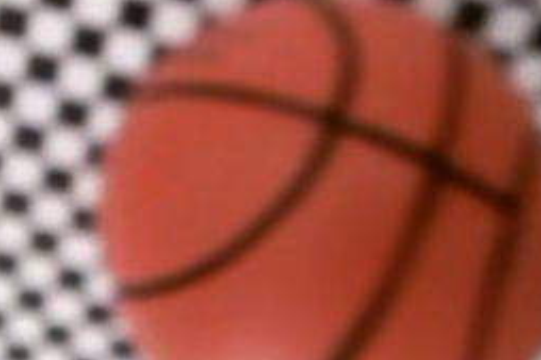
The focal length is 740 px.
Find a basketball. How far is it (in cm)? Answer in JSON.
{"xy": [339, 237], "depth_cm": 7.3}
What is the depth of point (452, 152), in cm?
7.5
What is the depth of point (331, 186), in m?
0.074
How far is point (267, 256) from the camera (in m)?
0.074
